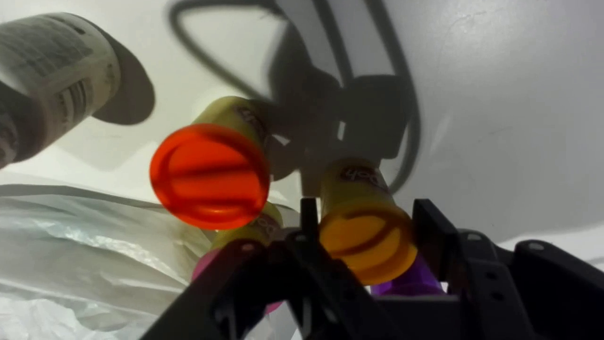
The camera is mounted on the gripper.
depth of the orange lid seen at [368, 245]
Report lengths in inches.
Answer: about 6.4 in
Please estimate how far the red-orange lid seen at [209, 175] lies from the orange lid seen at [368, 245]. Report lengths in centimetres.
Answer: about 8.0 cm
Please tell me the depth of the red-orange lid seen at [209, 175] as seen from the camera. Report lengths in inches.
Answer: about 5.9 in
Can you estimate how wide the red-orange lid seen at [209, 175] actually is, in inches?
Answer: about 2.0 in
